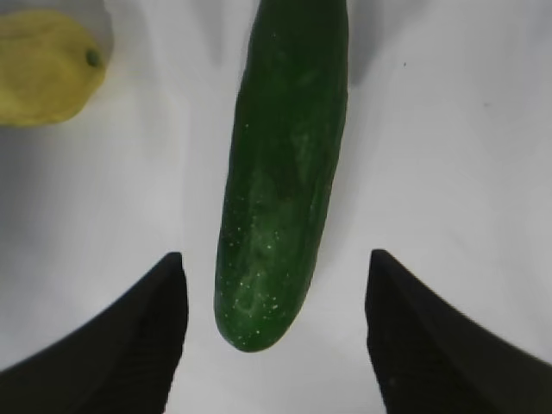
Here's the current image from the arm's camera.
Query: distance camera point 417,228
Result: roughly 19.8 cm
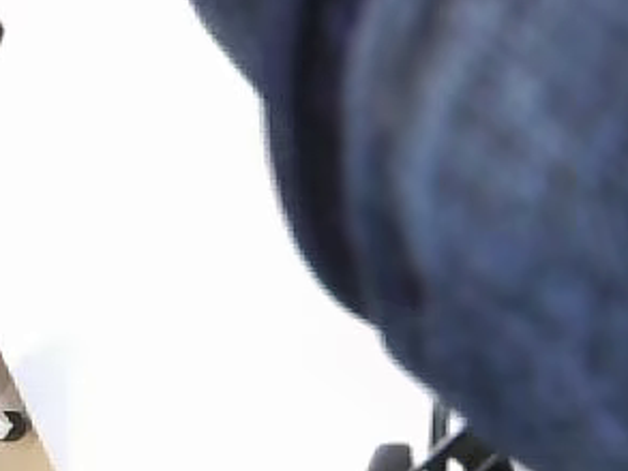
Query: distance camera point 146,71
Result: roughly 42.8 cm
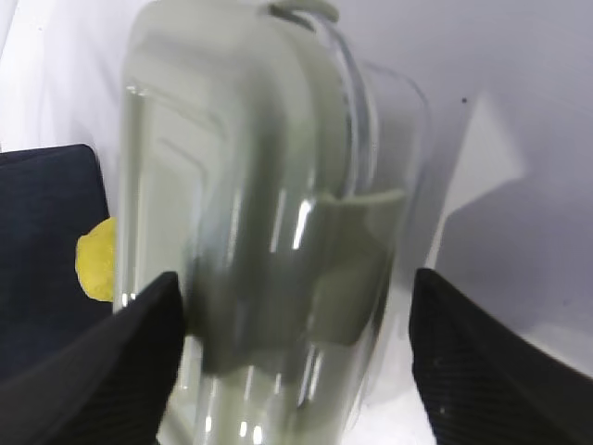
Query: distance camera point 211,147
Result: roughly 9.0 cm
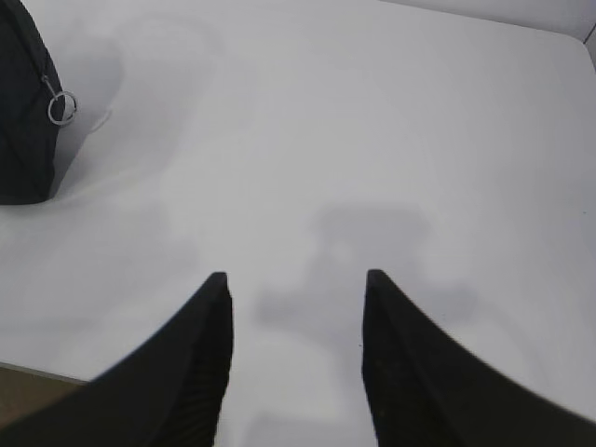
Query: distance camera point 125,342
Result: roughly 34.0 cm
